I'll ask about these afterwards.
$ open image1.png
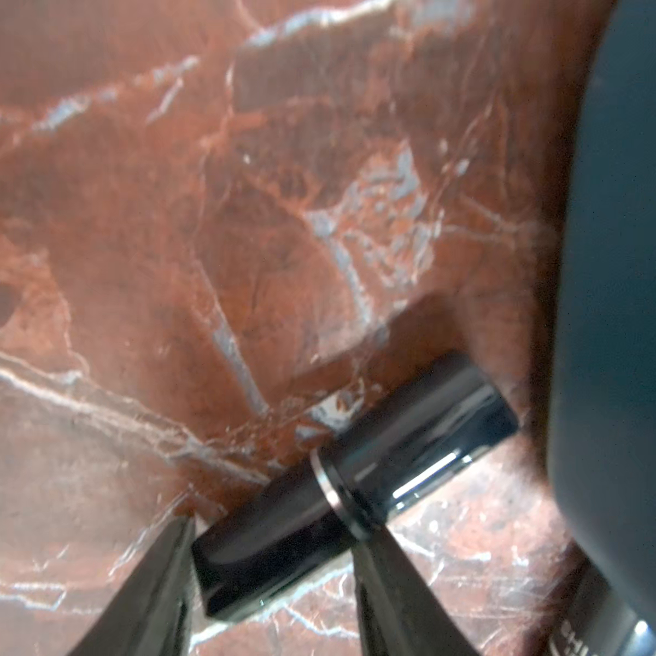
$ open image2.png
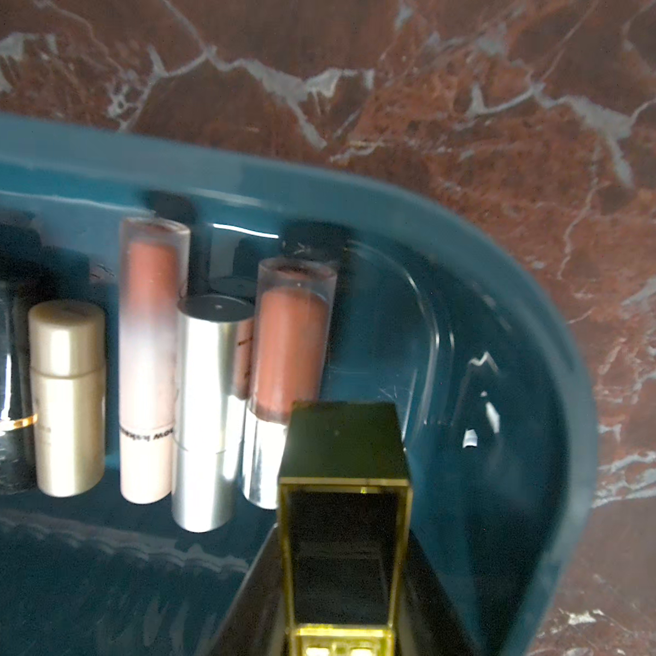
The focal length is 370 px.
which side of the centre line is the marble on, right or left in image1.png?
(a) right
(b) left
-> b
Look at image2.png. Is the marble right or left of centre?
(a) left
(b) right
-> b
